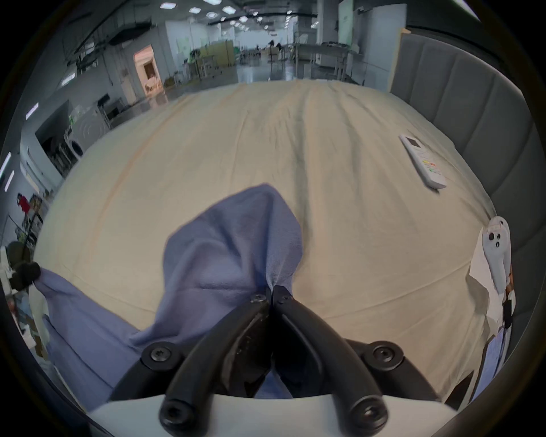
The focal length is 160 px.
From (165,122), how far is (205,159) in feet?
0.99

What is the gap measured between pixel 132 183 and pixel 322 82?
0.65 m

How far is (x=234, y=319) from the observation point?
0.07m

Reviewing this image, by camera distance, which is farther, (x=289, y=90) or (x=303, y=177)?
(x=289, y=90)

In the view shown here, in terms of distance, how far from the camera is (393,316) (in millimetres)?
100

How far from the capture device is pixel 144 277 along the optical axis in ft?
0.43

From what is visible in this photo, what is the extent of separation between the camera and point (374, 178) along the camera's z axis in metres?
0.18

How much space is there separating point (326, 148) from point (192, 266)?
21.7 cm

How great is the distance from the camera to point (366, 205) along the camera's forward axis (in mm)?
158

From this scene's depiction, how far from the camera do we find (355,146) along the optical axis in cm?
21.1

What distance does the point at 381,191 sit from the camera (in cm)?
16.6

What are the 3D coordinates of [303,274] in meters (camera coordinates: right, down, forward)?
(0.025, 0.046, 0.129)

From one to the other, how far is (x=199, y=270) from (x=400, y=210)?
0.718 feet

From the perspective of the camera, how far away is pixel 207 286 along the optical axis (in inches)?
4.63

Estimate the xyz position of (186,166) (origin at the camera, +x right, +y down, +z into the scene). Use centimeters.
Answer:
(-12.8, -7.6, 20.9)

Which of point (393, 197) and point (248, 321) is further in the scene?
point (393, 197)

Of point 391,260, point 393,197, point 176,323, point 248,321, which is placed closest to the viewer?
point 248,321

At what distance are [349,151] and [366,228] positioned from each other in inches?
4.90

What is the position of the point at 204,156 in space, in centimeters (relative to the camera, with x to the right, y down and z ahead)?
(-10.4, -9.3, 21.7)

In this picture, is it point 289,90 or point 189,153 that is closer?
point 189,153

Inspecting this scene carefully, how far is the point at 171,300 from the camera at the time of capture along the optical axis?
107 mm

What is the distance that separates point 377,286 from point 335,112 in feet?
1.07

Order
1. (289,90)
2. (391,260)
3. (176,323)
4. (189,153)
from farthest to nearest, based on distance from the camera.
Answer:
(289,90) → (189,153) → (391,260) → (176,323)
